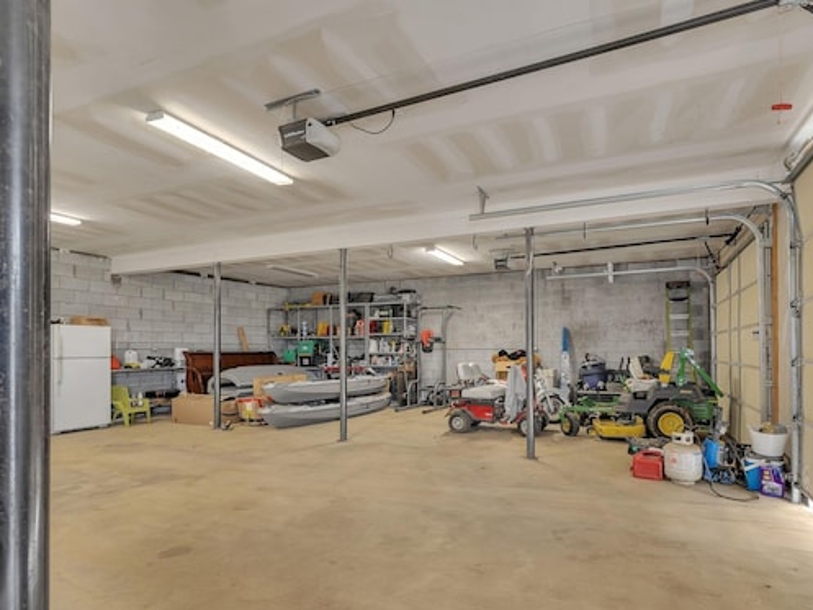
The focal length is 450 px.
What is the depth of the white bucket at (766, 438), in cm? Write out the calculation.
Endpoints: (750, 440), (788, 440)
True size ≈ 33.1 cm
Apparent size = 788 − 750 = 38 px
Depth = focal length × true size ÷ apparent size = 450 × 33.1 ÷ 38 = 392.0 cm
